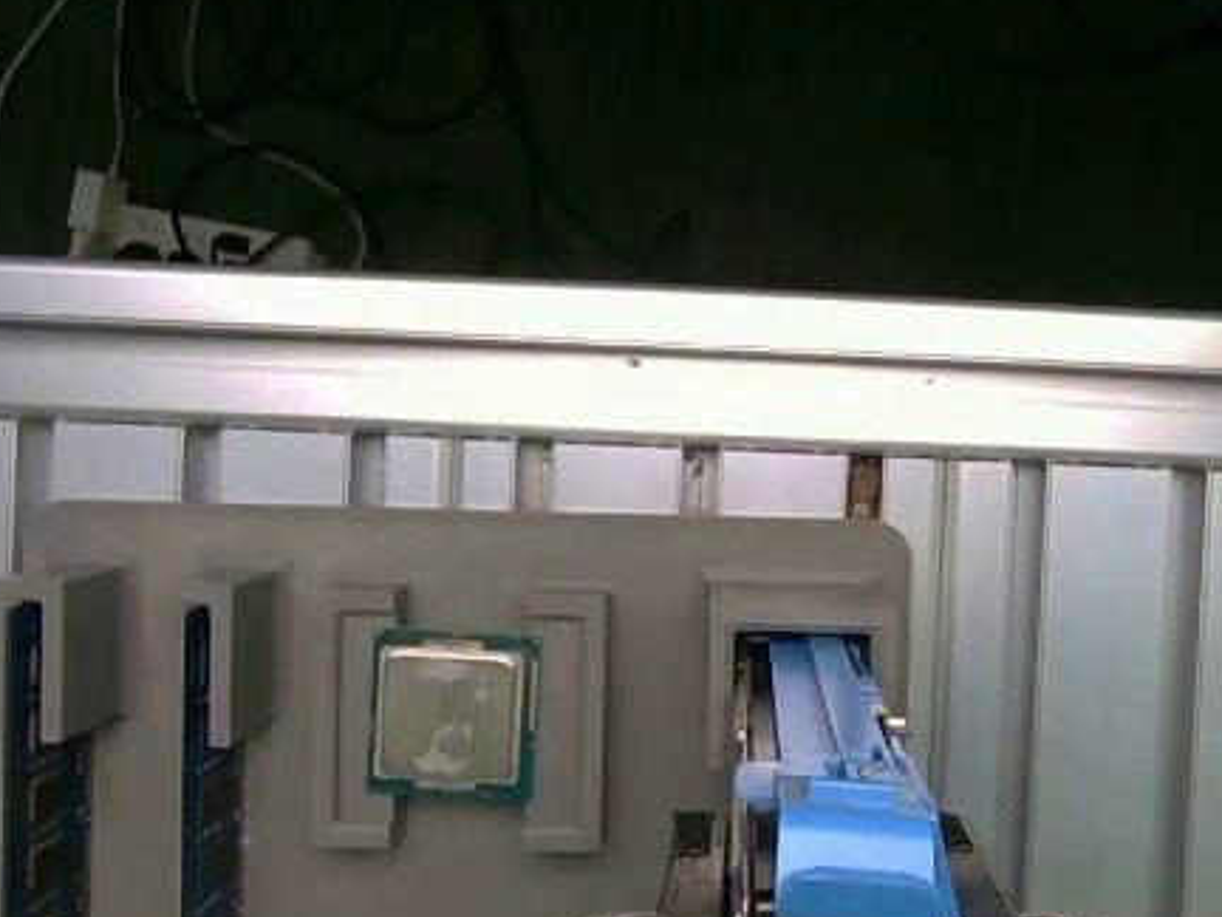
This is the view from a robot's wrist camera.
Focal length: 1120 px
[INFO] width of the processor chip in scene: 37 millimetres
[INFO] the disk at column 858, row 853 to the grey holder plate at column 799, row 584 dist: 136 millimetres
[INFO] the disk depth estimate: 118 millimetres
